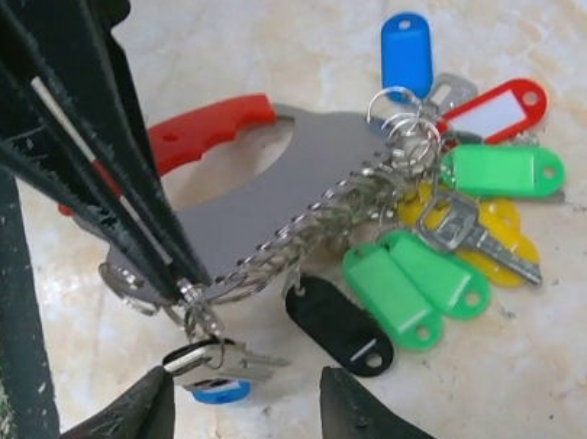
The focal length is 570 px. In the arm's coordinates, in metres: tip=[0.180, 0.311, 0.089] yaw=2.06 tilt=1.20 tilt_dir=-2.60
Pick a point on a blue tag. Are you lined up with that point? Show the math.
Blue tag: pixel (405, 31)
Going straight down, the gripper lands at: (280, 417)
Offset right in the image ≈ 0.059 m
Offset up in the image ≈ 0.166 m
Image right, in the arm's axes = (cos(yaw), sin(yaw)) = (cos(2.06), sin(2.06)) = (-0.470, 0.883)
Image up, in the arm's axes = (-sin(yaw), cos(yaw)) = (-0.883, -0.470)
Move = offset right * image right + offset up * image up = 0.059 * (-0.470, 0.883) + 0.166 * (-0.883, -0.470) = (-0.174, -0.026) m
New position = tip + move = (0.180, 0.311) + (-0.174, -0.026) = (0.006, 0.285) m
Length of the move = sqrt((-0.174)^2 + (-0.026)^2) = 0.176 m
Lined up (within 0.02 m)? 0.176 >= 0.02, so no
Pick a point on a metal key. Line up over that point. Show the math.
Metal key: pixel (202, 364)
Going straight down, the gripper lands at: (280, 417)
Offset right in the image ≈ -0.014 m
Offset up in the image ≈ 0.006 m
Image right, in the arm's axes = (cos(yaw), sin(yaw)) = (cos(2.06), sin(2.06)) = (-0.470, 0.883)
Image up, in the arm's axes = (-sin(yaw), cos(yaw)) = (-0.883, -0.470)
Move = offset right * image right + offset up * image up = -0.014 * (-0.470, 0.883) + 0.006 * (-0.883, -0.470) = (0.001, -0.015) m
New position = tip + move = (0.180, 0.311) + (0.001, -0.015) = (0.181, 0.296) m
Length of the move = sqrt(0.001^2 + (-0.015)^2) = 0.015 m
Lined up to begin with (within 0.02 m)? 0.015 < 0.02, so yes
